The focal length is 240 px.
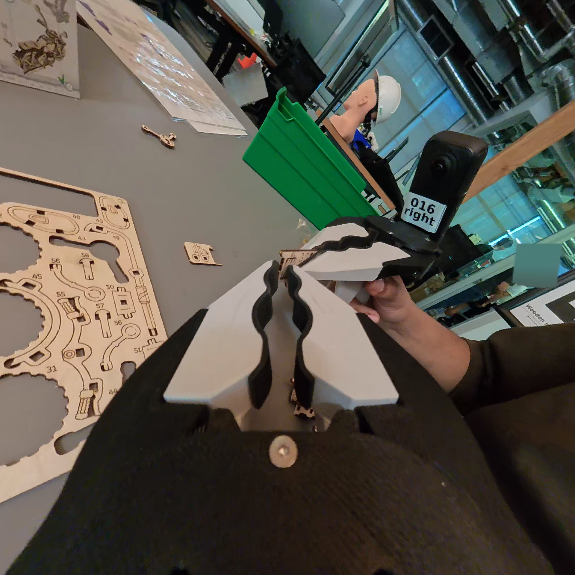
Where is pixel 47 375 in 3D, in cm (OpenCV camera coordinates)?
(-10.6, 3.9, 10.7)

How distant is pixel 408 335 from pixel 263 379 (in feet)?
0.983

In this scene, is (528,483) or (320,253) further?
(528,483)

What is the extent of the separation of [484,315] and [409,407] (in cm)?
319.5

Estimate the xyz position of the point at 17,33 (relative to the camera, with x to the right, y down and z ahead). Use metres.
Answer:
(-0.185, -0.175, 0.166)

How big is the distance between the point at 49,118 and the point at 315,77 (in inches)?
127.95

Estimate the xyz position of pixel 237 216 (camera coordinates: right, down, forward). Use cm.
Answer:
(-6.1, -8.7, 29.5)

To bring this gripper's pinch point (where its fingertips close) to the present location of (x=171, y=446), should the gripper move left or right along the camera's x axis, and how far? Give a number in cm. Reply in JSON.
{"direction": "left", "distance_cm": 2.5}

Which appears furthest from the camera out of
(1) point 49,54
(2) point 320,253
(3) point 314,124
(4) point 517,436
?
(3) point 314,124

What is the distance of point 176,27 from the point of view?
2.727m

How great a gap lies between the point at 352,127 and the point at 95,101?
1.586 m

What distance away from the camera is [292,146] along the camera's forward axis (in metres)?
0.377

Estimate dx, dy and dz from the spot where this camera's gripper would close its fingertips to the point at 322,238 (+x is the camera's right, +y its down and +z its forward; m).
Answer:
(0.026, -0.022, 0.028)

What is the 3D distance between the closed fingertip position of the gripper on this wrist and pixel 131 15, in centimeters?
56.1

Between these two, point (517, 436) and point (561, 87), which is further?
point (561, 87)

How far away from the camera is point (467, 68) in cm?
423.6

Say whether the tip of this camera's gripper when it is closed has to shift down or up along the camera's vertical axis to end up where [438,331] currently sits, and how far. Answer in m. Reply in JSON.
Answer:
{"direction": "down", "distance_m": 0.077}

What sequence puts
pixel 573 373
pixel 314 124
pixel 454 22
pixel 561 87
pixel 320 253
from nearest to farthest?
pixel 320 253
pixel 573 373
pixel 314 124
pixel 561 87
pixel 454 22

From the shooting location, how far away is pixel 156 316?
6.11 inches

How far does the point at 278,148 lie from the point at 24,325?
375 millimetres

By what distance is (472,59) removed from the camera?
399.8 centimetres

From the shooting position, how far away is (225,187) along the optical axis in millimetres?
312

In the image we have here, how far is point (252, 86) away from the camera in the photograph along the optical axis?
2585 millimetres

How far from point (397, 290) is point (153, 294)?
205 mm

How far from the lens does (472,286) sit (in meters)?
3.341

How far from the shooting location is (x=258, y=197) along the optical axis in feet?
1.203

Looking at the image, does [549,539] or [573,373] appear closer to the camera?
[549,539]
